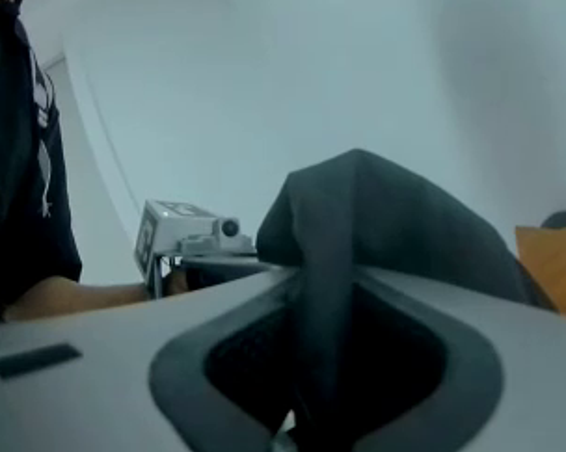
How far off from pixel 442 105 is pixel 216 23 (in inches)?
50.80

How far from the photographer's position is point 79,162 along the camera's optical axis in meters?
1.337

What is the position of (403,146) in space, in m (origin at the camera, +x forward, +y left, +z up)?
(0.765, -0.357, 0.224)

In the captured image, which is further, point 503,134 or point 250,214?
point 250,214

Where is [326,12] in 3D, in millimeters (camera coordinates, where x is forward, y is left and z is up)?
(675, -118, 637)

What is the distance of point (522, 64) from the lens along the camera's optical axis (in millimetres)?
312

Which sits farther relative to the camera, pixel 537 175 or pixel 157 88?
pixel 157 88

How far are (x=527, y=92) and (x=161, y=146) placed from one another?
133.8cm

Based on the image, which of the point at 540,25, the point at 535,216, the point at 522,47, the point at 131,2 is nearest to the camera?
the point at 540,25

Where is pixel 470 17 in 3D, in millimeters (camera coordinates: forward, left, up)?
(335, -333, 350)

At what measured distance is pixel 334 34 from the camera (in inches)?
28.07

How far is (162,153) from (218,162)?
0.263 m

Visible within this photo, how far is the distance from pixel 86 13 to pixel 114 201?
112.6 cm

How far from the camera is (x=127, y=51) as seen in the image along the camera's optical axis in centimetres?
121.5

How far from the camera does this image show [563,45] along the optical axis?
230mm

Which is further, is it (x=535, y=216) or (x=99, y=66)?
(x=99, y=66)

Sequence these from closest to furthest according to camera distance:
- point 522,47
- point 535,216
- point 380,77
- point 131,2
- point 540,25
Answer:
1. point 540,25
2. point 522,47
3. point 535,216
4. point 380,77
5. point 131,2

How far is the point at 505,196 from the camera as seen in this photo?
0.536 m

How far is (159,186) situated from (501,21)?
4.319 ft

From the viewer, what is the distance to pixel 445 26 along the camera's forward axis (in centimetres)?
39.3

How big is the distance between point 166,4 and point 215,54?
48.3 cm

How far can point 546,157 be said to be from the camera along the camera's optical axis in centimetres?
38.6

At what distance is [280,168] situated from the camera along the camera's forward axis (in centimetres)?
124.9
